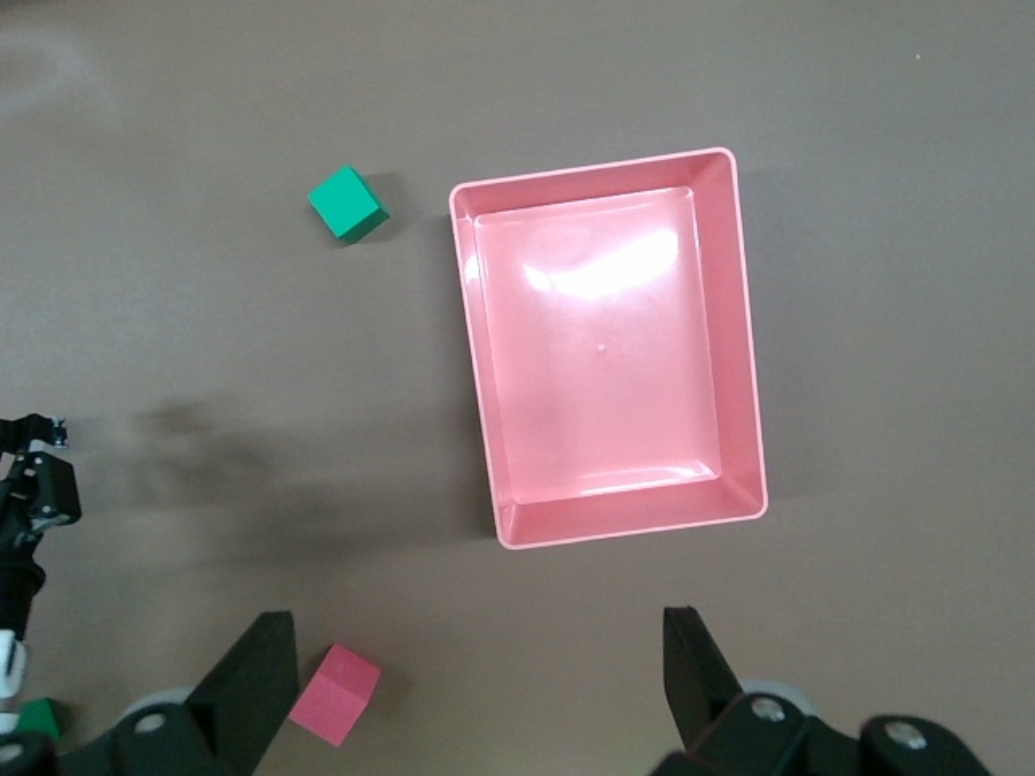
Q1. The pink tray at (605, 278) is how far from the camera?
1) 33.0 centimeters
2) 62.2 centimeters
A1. 2

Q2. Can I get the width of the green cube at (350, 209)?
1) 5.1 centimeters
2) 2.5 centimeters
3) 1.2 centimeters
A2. 1

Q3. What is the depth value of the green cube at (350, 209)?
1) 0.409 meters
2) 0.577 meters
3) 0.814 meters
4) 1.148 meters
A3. 2

